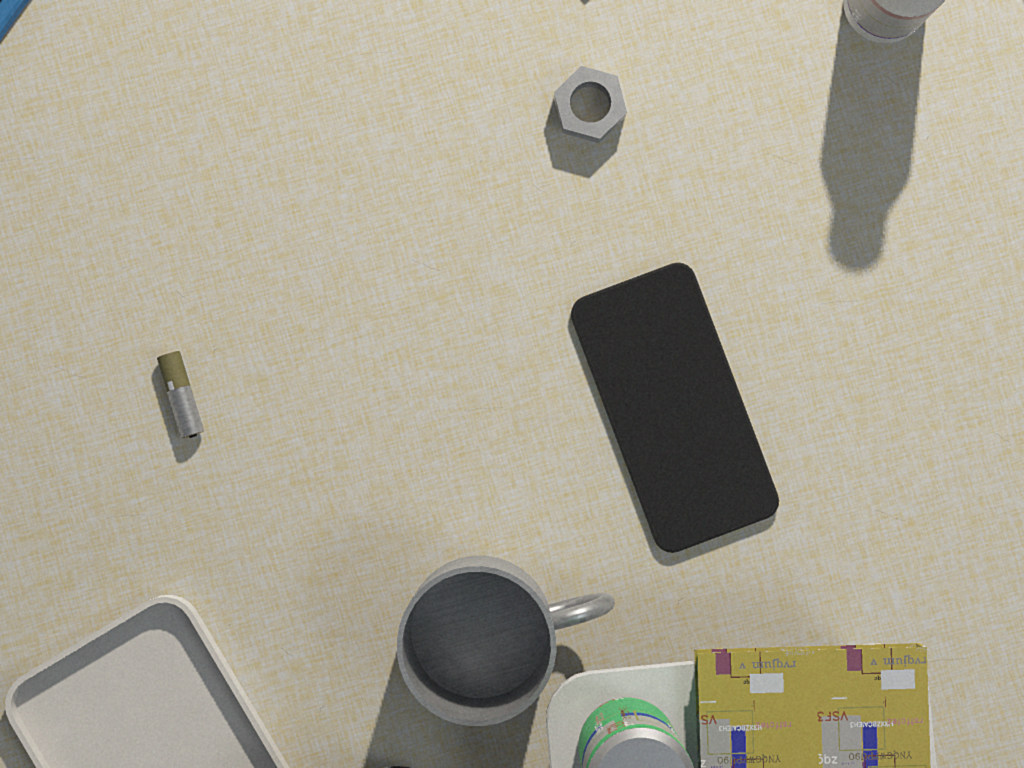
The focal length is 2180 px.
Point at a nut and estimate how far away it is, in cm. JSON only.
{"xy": [594, 81], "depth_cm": 127.8}
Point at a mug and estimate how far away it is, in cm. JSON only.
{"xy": [484, 639], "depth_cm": 128.6}
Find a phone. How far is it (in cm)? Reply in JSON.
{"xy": [674, 407], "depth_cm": 128.5}
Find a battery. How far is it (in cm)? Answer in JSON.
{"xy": [180, 394], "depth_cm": 127.9}
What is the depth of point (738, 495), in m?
1.284
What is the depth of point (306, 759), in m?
1.288
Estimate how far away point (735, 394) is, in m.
1.285
